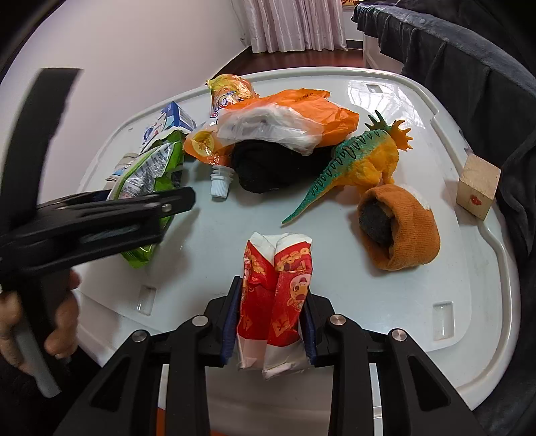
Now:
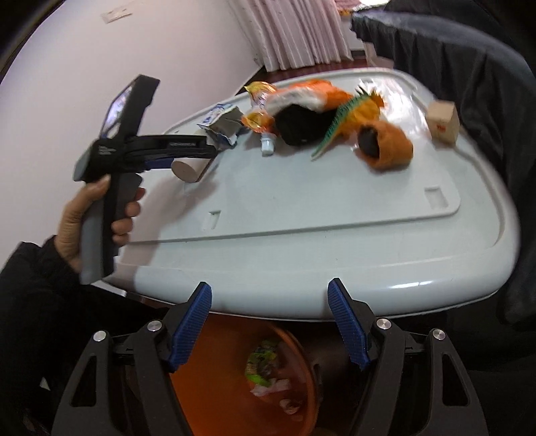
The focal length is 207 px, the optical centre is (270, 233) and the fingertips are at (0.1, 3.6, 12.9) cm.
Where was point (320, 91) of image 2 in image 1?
[311, 118]
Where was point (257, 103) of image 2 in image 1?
[215, 112]
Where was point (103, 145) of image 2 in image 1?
out of view
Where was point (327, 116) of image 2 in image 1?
[316, 154]
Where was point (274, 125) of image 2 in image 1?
[232, 158]
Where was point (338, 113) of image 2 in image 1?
[336, 159]
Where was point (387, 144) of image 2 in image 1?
[408, 247]
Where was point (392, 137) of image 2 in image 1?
[418, 236]
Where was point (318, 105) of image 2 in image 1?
[305, 144]
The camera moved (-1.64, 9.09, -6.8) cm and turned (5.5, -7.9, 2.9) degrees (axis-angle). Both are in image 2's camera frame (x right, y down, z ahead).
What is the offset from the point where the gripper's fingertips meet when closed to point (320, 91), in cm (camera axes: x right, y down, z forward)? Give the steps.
Same point in image 1: (311, 118)
Lens distortion: too large to triangulate
Depth ≈ 17.7 cm
Right of the camera ≈ 5.3 cm
Down from the camera ≈ -15.0 cm
From the fingertips = (right, down, depth) - fingertips = (5.3, -15.0, 17.7) - (0.1, 3.6, 12.9) = (5.2, -18.6, 4.8) cm
If I closed now, would that point be between the fingertips? no
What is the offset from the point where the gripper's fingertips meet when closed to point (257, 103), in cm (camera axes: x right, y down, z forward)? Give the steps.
Same point in image 1: (215, 112)
Lens distortion: too large to triangulate
Depth ≈ 25.4 cm
Right of the camera ≈ -1.8 cm
Down from the camera ≈ -18.6 cm
From the fingertips = (right, down, depth) - fingertips = (-1.8, -18.6, 25.4) - (0.1, 3.6, 12.9) = (-1.9, -22.2, 12.5) cm
If I closed now, would that point be between the fingertips? no
